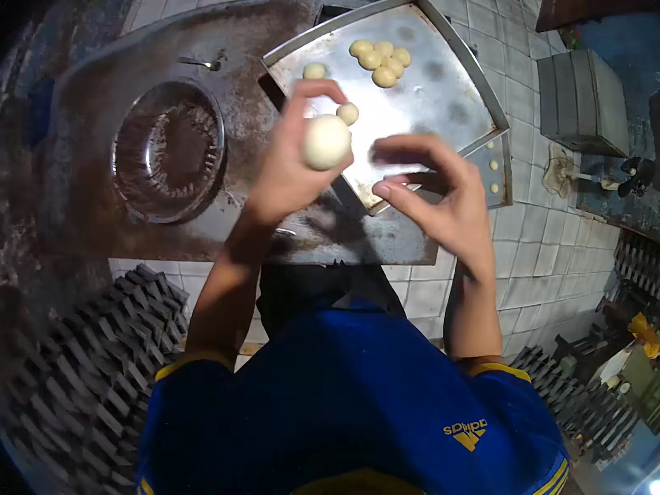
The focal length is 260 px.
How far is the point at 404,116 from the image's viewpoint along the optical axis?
547 mm

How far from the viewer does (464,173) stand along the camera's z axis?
193 mm

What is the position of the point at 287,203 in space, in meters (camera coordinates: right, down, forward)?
(-0.042, -0.043, 0.248)

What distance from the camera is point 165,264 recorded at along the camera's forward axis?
1.453 meters

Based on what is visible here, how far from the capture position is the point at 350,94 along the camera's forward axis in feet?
1.714

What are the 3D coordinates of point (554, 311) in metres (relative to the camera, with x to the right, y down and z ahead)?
(2.268, 0.652, 1.800)

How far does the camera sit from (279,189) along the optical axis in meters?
0.235

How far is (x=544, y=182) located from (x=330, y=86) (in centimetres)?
206.2

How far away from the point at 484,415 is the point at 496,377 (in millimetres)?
82

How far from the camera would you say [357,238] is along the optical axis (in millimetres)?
688

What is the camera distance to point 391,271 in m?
1.556

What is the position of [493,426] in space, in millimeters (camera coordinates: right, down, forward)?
(159, 179, 170)

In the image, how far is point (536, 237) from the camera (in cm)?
153.4

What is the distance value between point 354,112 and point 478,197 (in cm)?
42.3

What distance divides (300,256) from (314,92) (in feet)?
1.733

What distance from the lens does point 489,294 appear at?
0.264 m
